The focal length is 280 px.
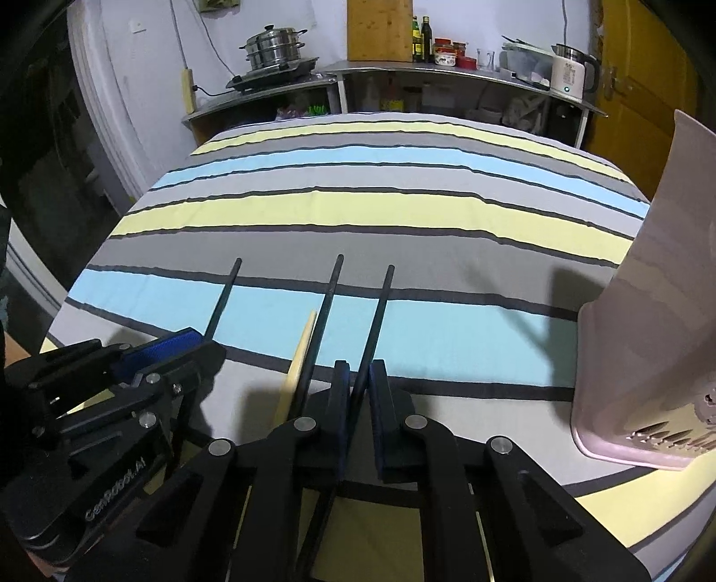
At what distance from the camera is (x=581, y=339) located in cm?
11.9

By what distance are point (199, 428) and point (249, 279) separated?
0.322 feet

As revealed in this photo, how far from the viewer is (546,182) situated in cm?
21.5

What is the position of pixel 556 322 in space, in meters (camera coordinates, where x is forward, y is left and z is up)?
(0.128, -0.116, -0.013)

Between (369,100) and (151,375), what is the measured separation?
1.366 metres

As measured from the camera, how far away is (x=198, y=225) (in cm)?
22.0

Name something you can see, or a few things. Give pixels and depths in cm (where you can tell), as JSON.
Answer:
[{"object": "pale wooden chopstick", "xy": [300, 358], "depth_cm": 13.3}, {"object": "loose black chopstick", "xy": [321, 321], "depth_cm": 14.5}, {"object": "pink utensil holder", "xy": [648, 313]}]

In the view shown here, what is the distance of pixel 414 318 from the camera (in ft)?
0.459

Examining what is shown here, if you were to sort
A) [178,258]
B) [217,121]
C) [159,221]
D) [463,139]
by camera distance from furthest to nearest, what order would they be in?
[217,121] > [463,139] > [159,221] > [178,258]

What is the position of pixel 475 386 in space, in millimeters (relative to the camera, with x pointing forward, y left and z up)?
(115, -55, -40)

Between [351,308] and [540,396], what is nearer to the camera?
[540,396]

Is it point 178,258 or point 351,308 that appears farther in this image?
point 178,258

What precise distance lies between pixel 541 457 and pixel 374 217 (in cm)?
18.1

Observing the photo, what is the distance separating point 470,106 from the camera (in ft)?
3.373

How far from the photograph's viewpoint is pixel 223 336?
0.482 feet

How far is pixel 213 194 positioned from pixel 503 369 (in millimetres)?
300

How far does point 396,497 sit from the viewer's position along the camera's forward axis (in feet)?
0.298

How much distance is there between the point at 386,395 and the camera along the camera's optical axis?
93mm
